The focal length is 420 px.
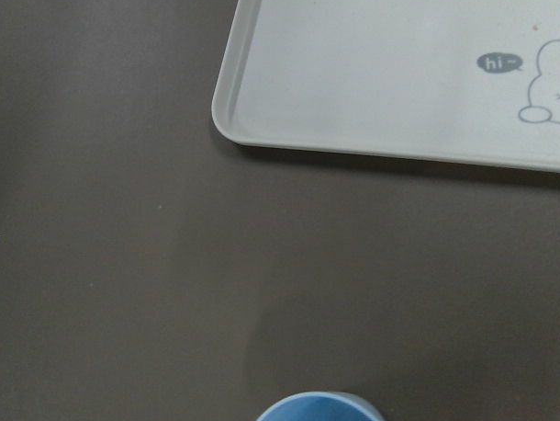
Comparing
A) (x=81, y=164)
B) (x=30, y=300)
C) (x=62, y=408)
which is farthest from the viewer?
(x=81, y=164)

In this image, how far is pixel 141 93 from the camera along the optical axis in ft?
1.209

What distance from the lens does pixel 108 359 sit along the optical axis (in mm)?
311

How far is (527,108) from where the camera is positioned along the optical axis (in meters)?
0.278

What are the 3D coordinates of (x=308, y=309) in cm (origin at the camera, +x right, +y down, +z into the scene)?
(1.9, 6.6, 28.3)

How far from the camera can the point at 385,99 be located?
1.005 ft

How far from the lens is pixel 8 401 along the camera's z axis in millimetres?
324

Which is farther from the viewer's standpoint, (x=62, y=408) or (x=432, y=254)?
(x=62, y=408)

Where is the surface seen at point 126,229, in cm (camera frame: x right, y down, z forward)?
(-12.2, 1.5, 33.7)

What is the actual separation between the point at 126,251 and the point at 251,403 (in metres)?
0.148

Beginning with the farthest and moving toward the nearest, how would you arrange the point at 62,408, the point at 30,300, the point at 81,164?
the point at 81,164 > the point at 30,300 > the point at 62,408

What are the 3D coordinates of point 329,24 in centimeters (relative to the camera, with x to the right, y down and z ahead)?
(3.9, -14.8, 33.6)

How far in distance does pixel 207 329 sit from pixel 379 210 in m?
0.145

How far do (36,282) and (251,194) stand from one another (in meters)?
0.193

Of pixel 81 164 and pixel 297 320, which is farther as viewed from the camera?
pixel 81 164

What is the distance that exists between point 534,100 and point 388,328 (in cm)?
17.7

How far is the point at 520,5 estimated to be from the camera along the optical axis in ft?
0.978

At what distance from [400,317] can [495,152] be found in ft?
0.406

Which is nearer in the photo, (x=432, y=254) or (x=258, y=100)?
(x=432, y=254)

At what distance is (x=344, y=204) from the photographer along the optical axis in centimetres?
29.5

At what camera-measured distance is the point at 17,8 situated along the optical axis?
17.44 inches

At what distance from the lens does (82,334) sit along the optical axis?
1.057 ft

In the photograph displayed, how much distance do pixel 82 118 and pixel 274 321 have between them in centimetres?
25.1
